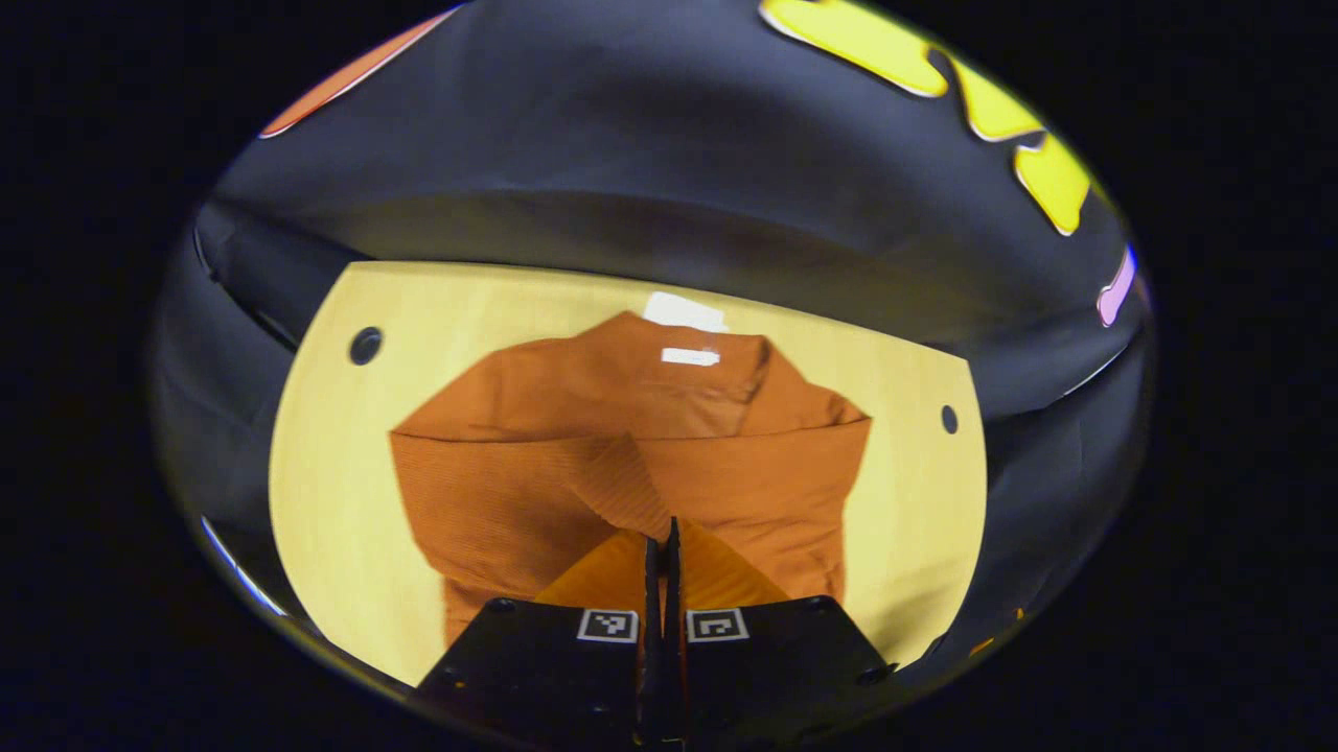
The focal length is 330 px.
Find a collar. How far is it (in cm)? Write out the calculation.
Pixel: (690, 360)
Edge pixels: (577, 334), (766, 371)
Span in the image = √((766 - 577)² + (371 - 334)²) = 193 px
Actual span ≈ 20.7 cm
Distance = focal length · actual span / span in the image = 330 · 20.7 / 193 = 35.4 cm
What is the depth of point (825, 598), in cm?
6.5
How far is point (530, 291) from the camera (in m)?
0.344
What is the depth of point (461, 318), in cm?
31.5
